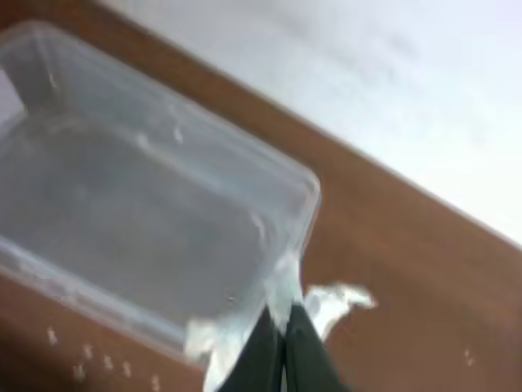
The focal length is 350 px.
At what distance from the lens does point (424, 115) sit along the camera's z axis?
45.2cm

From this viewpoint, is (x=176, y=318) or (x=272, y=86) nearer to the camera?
(x=176, y=318)

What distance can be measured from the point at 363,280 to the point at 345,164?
6.23 inches

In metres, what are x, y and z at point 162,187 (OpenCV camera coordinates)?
(-0.107, -0.010, 0.397)

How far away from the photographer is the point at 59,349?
312mm

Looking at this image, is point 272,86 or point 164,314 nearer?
point 164,314

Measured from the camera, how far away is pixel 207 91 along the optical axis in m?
0.47

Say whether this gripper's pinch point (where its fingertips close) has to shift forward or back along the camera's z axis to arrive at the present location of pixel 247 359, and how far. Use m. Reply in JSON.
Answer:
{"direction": "back", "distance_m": 0.030}

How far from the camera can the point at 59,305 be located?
327mm

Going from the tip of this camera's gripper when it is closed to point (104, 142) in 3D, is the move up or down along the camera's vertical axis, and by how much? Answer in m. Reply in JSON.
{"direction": "up", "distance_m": 0.093}

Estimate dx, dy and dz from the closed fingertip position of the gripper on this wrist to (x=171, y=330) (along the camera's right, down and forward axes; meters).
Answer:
(-0.090, 0.092, 0.242)

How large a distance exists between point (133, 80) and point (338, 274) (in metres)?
0.32

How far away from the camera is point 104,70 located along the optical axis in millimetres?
409

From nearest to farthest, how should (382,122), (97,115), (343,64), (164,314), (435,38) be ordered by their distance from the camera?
1. (164,314)
2. (435,38)
3. (97,115)
4. (343,64)
5. (382,122)

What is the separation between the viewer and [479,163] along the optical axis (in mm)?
471

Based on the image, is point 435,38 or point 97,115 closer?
point 435,38

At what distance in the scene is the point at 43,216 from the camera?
1.162 feet

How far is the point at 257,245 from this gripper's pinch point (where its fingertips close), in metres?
0.30

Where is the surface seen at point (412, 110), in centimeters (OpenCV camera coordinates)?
(20.2, -11.4, 45.6)

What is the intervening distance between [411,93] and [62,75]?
41.8cm

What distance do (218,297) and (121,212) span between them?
0.13m

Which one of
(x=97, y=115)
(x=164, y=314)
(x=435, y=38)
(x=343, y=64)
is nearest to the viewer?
(x=164, y=314)

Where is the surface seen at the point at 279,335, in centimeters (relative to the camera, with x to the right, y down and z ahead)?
(0.4, 2.9, 7.5)

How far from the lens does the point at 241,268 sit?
14.86 inches

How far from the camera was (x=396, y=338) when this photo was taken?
38.9 centimetres

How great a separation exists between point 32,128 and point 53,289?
175mm

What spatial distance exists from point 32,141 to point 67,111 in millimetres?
50
